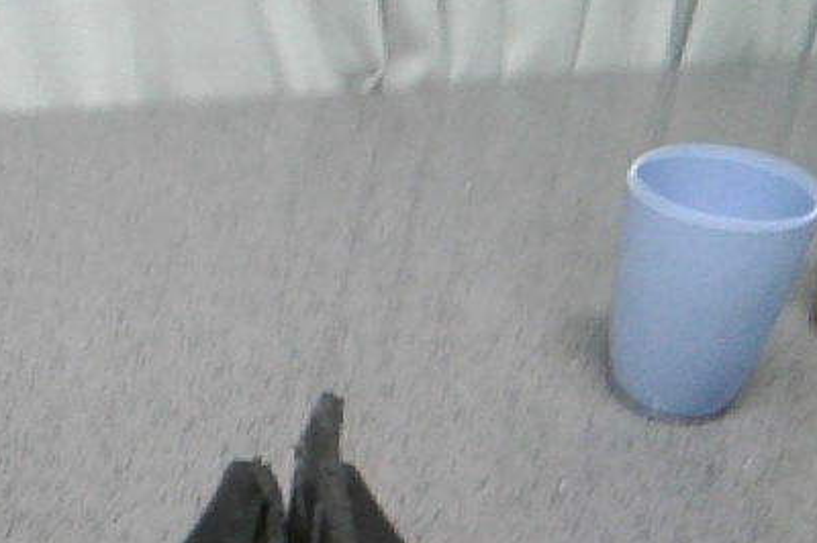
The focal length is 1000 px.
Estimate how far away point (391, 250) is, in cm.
59.9
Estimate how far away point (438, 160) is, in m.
0.71
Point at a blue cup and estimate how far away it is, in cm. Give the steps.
Pixel: (715, 311)
Edge pixels: (695, 418), (733, 147)
Size in pixels = √((733 − 695)² + (418 − 147)²) = 274 px
Physical size ≈ 12.3 cm
Distance = focal length × physical size ÷ size in pixels = 1000 × 12.3 ÷ 274 = 44.9 cm
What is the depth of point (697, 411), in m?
0.46
